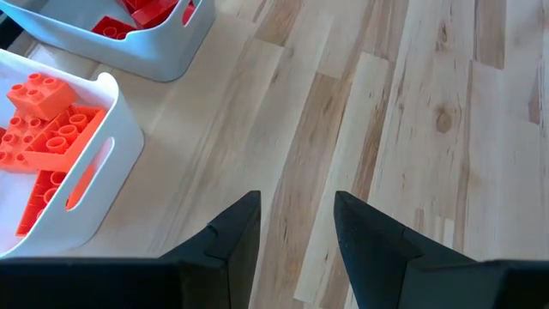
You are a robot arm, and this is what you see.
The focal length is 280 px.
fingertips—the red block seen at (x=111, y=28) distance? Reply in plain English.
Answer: It's 28.6 cm.
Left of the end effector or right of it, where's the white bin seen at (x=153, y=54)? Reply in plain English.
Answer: Left, as far as I can tell.
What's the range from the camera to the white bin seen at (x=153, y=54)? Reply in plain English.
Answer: 24.7 cm, roughly.
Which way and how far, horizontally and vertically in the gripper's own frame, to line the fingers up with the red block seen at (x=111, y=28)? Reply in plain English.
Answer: Move the gripper 17.7 cm left and 8.2 cm up.
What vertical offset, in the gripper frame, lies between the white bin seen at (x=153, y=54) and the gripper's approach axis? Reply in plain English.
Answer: 5.7 cm up.
